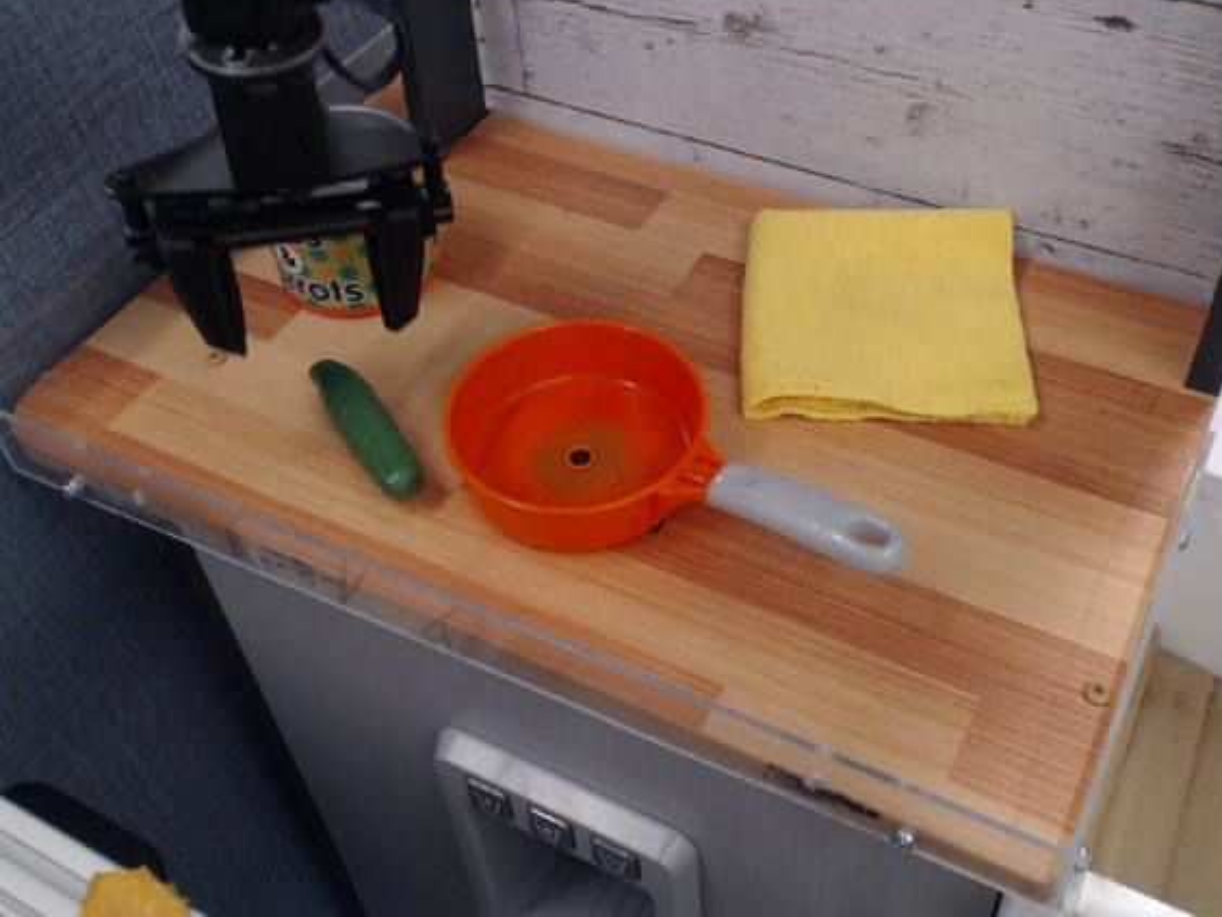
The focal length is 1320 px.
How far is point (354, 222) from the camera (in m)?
0.426
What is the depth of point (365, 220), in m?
0.426
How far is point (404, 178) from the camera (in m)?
0.424
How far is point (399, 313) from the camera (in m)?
0.446
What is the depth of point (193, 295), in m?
0.417
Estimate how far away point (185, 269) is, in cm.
40.9
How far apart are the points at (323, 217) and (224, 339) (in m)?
0.054
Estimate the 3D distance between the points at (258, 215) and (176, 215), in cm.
2.5
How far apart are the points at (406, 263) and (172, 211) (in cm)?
7.2
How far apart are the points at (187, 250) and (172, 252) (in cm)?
0.4
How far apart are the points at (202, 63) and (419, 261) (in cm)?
9.5
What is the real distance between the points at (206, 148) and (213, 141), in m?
0.004
